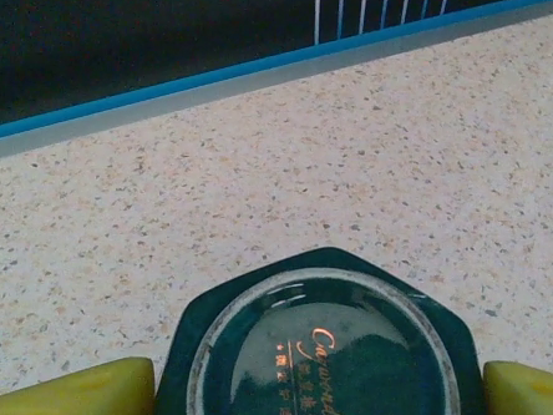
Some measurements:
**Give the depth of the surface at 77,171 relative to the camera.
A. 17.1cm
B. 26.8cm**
B

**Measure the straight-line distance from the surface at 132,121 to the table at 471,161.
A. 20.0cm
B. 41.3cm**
A

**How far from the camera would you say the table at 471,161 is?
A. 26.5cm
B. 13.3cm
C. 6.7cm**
A

